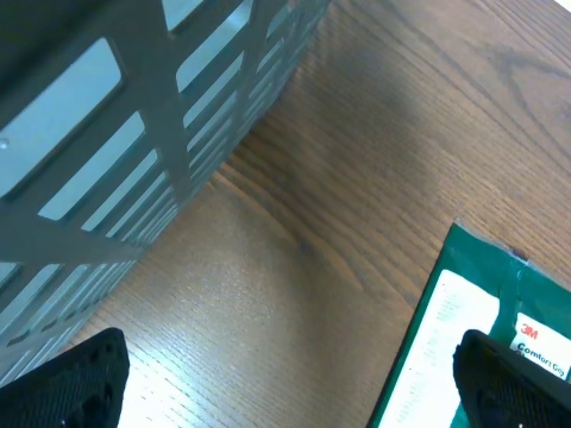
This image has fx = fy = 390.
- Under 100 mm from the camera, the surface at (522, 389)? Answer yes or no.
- Yes.
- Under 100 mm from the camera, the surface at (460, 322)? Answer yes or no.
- No.
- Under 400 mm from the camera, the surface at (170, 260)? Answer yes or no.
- Yes.
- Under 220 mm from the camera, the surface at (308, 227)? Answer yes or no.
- No.
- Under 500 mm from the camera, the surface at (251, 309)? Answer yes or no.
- Yes.
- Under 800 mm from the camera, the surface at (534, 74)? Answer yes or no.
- Yes.
